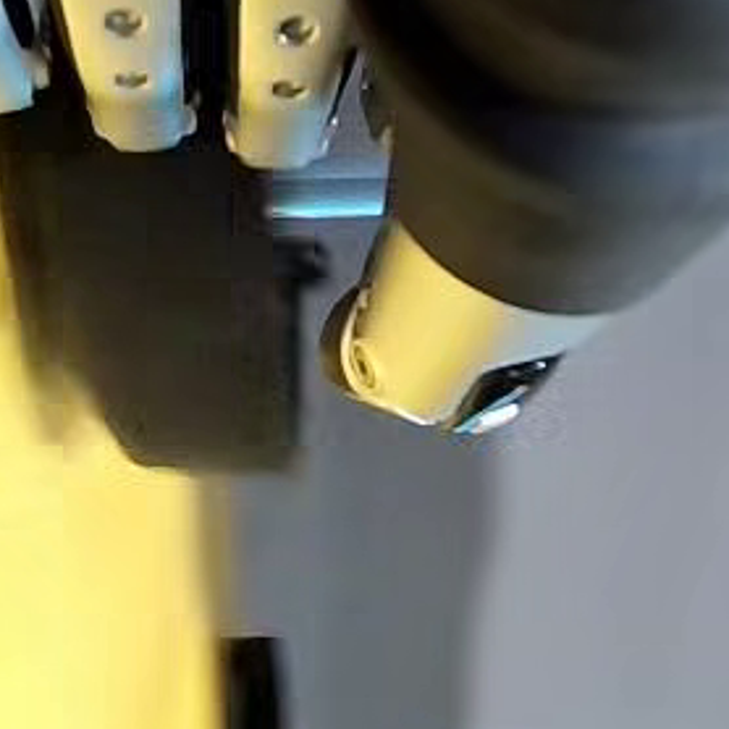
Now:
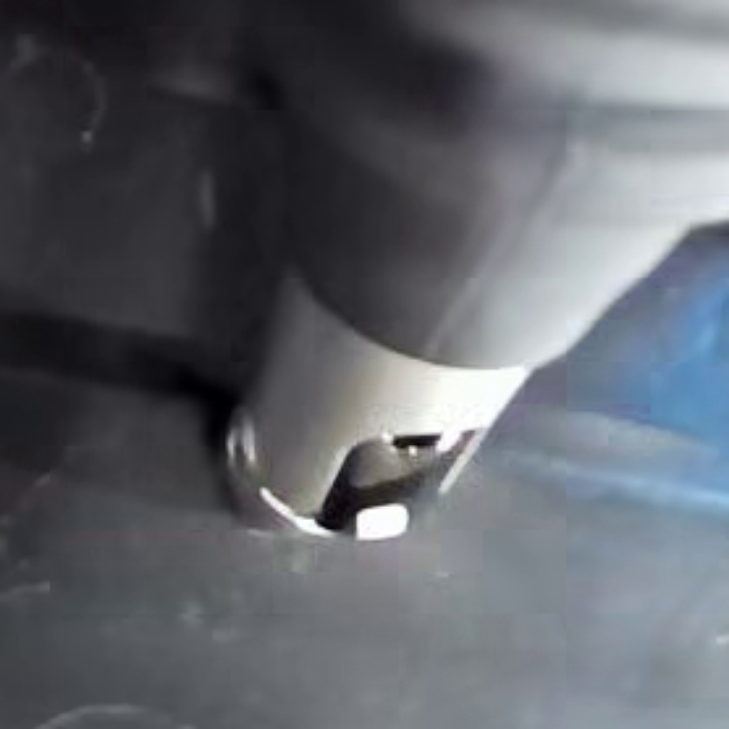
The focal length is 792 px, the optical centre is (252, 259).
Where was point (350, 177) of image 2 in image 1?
moved
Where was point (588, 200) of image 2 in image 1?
moved
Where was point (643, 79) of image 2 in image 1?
moved
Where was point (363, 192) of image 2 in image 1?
moved
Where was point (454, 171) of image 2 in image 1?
moved
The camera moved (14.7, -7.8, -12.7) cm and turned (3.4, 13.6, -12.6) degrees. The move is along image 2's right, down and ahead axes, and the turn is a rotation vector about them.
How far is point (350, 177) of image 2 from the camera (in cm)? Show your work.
Same point in image 1: it moved, so can't triangulate
Depth ≈ 6.7 cm
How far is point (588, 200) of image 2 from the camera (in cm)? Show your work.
Same point in image 1: it moved, so can't triangulate
Depth ≈ 6.2 cm
